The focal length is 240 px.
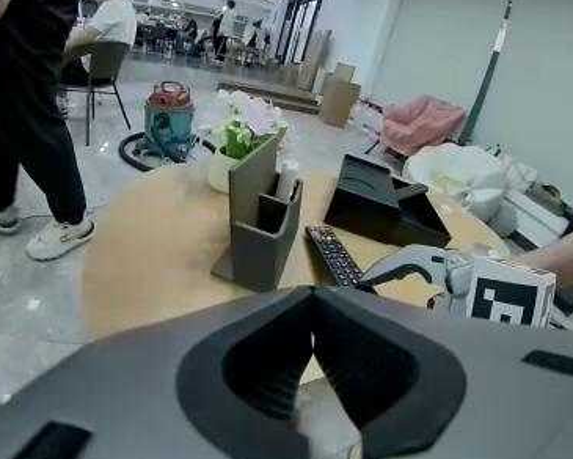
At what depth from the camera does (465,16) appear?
1534 millimetres

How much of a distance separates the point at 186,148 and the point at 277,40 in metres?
5.692

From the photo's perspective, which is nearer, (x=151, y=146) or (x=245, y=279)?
(x=245, y=279)

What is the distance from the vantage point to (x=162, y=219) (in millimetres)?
375

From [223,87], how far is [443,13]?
3.347 m

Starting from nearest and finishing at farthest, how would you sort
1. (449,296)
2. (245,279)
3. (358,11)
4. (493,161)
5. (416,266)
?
(449,296) < (416,266) < (245,279) < (493,161) < (358,11)

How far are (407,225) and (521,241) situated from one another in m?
2.094

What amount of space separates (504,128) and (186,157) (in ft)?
9.175

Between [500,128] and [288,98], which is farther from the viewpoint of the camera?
[288,98]

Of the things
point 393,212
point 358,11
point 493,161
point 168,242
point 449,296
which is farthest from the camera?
point 358,11

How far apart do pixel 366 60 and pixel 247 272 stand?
3.836 m

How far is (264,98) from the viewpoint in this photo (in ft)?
10.995

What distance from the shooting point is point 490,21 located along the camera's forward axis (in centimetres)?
132.1

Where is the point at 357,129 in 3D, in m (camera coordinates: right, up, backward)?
(0.990, 1.374, -3.012)

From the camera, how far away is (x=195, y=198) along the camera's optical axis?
1.430 feet

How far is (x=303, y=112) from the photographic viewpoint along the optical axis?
350.4 centimetres

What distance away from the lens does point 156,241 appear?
1.116 feet

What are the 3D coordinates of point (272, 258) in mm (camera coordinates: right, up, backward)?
(-16, -32, -269)

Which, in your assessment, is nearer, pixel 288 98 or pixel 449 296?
pixel 449 296

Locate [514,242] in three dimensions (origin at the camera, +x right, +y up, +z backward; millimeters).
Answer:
(1951, -232, -1586)

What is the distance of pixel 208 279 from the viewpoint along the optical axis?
320 mm

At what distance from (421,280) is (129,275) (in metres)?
0.460

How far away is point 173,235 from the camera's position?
1.176 ft
